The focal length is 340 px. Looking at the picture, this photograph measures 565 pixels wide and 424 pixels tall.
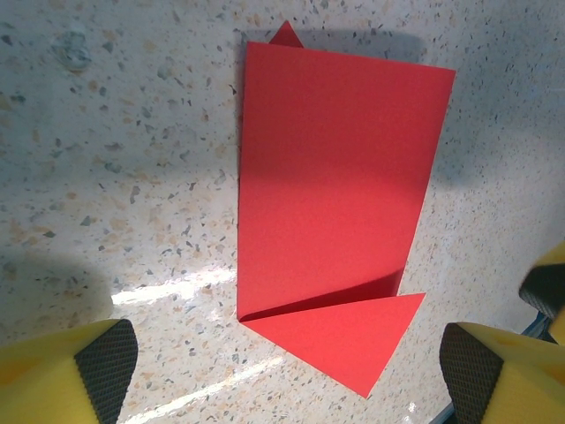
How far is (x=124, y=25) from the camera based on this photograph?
0.272ft

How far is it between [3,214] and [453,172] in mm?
224

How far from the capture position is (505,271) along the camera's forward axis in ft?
1.186

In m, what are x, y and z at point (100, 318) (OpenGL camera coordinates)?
(-0.053, -0.031, -0.099)

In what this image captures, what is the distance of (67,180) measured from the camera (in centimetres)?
8.4

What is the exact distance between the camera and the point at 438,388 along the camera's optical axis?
32.5cm

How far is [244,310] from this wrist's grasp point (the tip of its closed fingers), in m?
0.045

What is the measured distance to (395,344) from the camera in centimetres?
20.8

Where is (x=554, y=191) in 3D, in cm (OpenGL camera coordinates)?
(32.4, 2.4, -40.5)

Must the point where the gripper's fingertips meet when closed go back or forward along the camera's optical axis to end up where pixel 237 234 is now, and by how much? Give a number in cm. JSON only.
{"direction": "forward", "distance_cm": 2.9}

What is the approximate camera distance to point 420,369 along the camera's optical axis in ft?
0.916

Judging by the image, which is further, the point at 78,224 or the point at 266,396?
the point at 266,396

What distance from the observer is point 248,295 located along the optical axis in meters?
0.133

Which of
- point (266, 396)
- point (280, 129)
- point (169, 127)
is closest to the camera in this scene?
point (169, 127)

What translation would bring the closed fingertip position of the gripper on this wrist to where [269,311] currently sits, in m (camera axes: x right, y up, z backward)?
(-0.007, -0.007, -0.049)

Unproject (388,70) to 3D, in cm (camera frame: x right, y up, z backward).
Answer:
(4.2, 5.6, -13.6)

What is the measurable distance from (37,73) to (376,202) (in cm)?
13.1

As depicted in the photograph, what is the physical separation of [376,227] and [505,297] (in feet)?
1.070

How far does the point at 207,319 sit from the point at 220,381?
0.104 ft

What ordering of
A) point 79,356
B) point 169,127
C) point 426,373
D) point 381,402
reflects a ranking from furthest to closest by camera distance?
point 426,373, point 381,402, point 169,127, point 79,356

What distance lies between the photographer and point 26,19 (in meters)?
0.072

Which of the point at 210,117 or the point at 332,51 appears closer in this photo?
the point at 210,117

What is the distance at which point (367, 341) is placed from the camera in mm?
189

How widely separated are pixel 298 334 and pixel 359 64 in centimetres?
11.7

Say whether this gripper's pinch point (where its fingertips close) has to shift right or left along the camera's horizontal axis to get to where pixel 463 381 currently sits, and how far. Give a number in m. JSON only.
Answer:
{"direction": "right", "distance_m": 0.043}

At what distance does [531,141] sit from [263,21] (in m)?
0.296

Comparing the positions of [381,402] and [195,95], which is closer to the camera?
[195,95]
